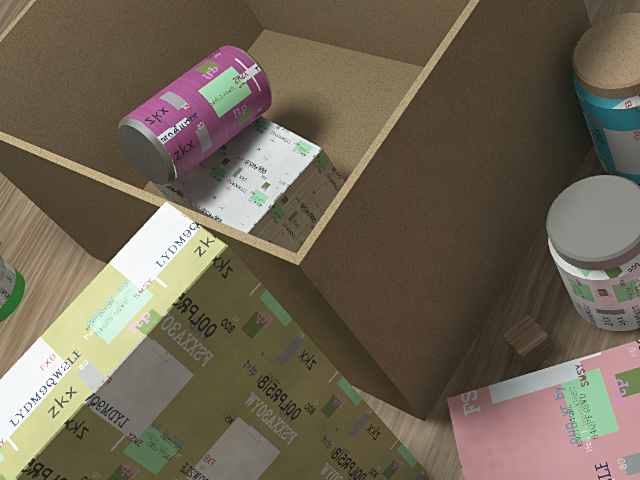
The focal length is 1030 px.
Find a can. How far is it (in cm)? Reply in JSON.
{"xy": [195, 115], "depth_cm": 82.1}
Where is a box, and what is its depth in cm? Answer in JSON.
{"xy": [262, 185], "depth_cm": 84.9}
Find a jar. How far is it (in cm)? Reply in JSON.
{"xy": [599, 249], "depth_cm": 65.1}
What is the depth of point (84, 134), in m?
0.932
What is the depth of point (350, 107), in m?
0.949
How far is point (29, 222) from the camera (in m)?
1.053
